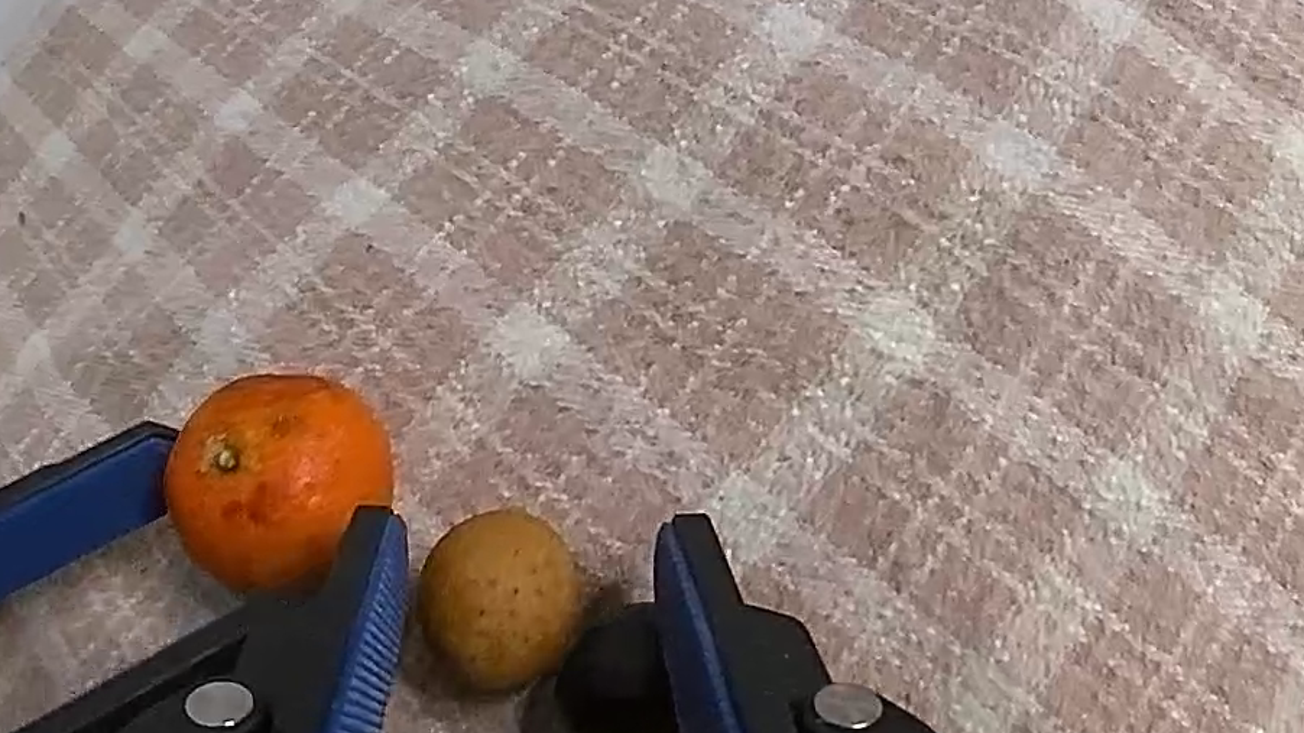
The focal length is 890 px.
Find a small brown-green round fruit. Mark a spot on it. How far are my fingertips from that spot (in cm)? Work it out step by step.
Where the fingertips would meet: at (529, 557), depth ≈ 12.9 cm
Small brown-green round fruit: at (502, 576), depth ≈ 12.4 cm
Ahead = object depth - fingertip depth = 12.4 - 12.9 = -0.5 cm
Right of the fingertips ≈ -0.4 cm
Down from the fingertips ≈ 0.1 cm
Total distance = √(ahead² + right² + down²) = √((-0.5)² + (-0.4)² + 0.1²) = 0.6 cm
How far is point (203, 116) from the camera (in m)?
0.201
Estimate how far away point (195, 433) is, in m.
0.135
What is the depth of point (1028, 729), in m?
0.104
